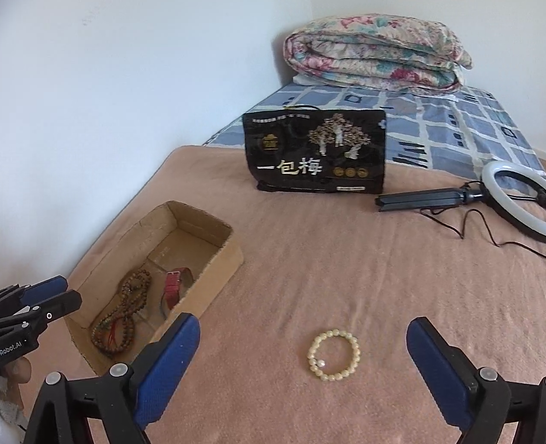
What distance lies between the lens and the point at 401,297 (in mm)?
292

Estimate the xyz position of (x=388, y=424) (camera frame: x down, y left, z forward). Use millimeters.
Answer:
(202, -110, 189)

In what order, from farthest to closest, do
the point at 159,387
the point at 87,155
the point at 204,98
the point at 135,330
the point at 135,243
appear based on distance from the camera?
the point at 204,98
the point at 87,155
the point at 135,243
the point at 135,330
the point at 159,387

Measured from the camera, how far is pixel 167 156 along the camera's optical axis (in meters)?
0.651

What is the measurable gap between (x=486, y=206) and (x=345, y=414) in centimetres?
42.6

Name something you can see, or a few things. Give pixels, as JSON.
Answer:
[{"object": "cream bracelet", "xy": [334, 355]}]

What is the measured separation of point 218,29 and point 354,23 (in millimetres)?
499

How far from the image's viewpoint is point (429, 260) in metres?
0.322

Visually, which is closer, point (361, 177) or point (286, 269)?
point (286, 269)

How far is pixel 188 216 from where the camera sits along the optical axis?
1.342ft

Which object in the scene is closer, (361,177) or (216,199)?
(361,177)

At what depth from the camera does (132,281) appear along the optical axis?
0.375m

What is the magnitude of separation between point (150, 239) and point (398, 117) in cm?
74.0

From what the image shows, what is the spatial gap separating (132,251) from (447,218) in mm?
520

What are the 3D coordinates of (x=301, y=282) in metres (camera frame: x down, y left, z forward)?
(0.079, -0.036, 0.337)

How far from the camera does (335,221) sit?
407mm

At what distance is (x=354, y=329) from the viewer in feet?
0.908

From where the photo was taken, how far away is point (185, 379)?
263 mm
